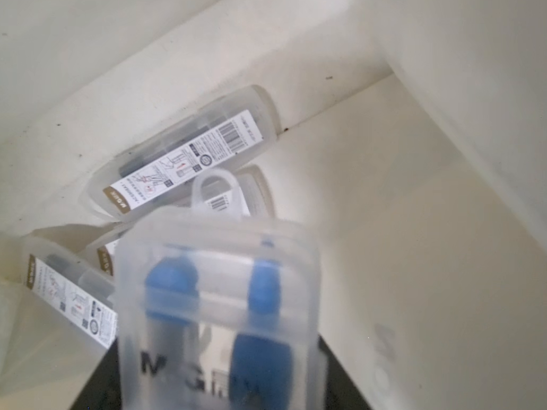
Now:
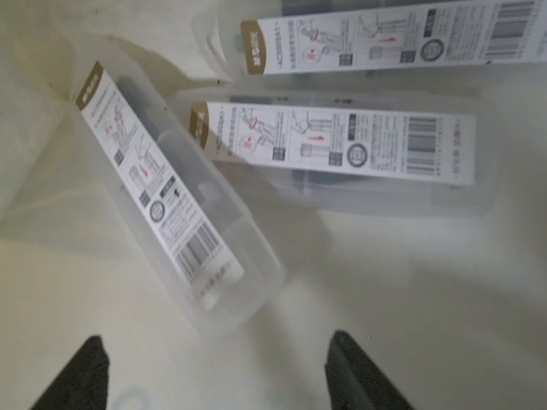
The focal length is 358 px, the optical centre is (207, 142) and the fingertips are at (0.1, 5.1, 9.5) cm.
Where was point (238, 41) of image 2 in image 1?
[108, 199]
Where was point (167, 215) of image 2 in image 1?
[99, 325]
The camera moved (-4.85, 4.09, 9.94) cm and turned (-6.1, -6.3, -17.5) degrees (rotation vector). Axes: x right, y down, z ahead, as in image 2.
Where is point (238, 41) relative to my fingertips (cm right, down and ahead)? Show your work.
In image 1: (108, 199)
Lens distortion: small, but non-square pixels can throw off triangulation
Depth ≈ 16.4 cm
Right of the camera ≈ 1.4 cm
Down from the camera ≈ -4.3 cm
From the fingertips = (right, down, depth) − fingertips = (1.4, -4.3, 16.4) − (0.1, 5.1, 9.5) = (1.3, -9.4, 6.9) cm
Between the fingers? no
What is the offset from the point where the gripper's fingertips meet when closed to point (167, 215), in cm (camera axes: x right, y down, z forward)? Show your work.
In image 1: (99, 325)
Lens distortion: small, but non-square pixels can throw off triangulation
Depth ≈ 14.2 cm
Right of the camera ≈ -1.6 cm
Down from the camera ≈ 2.7 cm
From the fingertips = (right, down, depth) − fingertips = (-1.6, 2.7, 14.2) − (0.1, 5.1, 9.5) = (-1.7, -2.4, 4.7) cm
Between the fingers? no
